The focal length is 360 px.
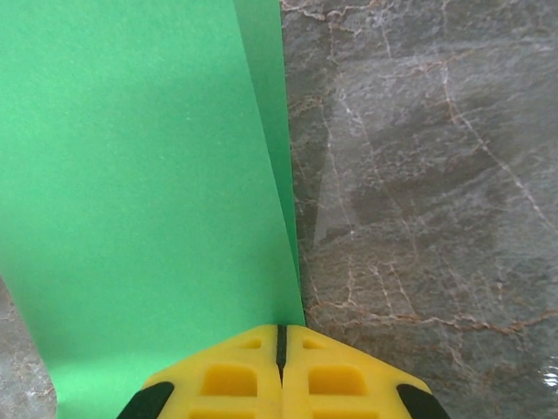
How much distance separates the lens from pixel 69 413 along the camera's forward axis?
13.2 centimetres

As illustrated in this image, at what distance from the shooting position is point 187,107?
9.2cm

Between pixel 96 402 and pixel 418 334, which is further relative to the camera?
pixel 96 402

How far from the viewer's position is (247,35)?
8.3cm

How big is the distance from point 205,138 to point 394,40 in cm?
4.9

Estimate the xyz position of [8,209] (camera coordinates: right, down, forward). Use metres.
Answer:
(-0.094, 0.000, 0.126)

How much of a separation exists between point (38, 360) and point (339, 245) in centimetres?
12.5

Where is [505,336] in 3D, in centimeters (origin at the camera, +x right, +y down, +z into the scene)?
(4.8, 2.7, 7.5)

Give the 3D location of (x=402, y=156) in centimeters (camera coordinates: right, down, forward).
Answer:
(2.7, -1.1, 7.7)

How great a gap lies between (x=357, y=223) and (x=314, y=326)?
0.029 meters

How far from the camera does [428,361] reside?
8.2 centimetres

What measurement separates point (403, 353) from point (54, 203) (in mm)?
113

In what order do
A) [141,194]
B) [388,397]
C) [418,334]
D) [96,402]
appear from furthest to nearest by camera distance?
1. [96,402]
2. [141,194]
3. [418,334]
4. [388,397]

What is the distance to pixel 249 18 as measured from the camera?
82mm

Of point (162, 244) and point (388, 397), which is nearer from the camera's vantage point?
point (388, 397)

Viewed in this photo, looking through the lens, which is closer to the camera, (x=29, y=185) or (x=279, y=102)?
(x=279, y=102)

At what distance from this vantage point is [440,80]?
0.237 feet

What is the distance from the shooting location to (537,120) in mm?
67

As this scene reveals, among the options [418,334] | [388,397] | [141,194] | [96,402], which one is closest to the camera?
[388,397]

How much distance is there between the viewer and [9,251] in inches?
5.10

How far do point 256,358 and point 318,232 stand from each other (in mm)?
32

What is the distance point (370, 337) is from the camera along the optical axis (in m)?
0.086

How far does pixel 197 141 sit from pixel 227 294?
41mm
